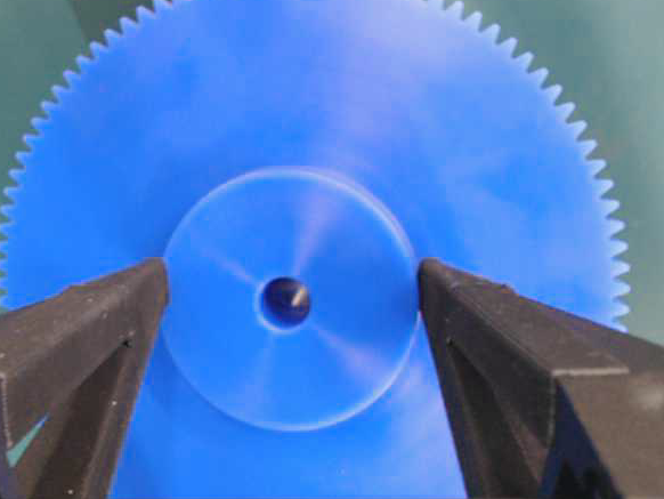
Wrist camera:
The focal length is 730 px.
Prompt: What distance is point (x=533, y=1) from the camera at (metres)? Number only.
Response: 0.227

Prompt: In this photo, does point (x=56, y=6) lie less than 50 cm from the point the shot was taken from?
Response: Yes.

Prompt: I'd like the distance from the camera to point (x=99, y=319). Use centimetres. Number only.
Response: 13.1

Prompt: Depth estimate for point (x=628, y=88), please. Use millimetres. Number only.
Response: 230

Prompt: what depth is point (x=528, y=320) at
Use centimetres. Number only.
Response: 11.8

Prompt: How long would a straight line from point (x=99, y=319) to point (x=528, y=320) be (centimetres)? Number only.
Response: 7.5

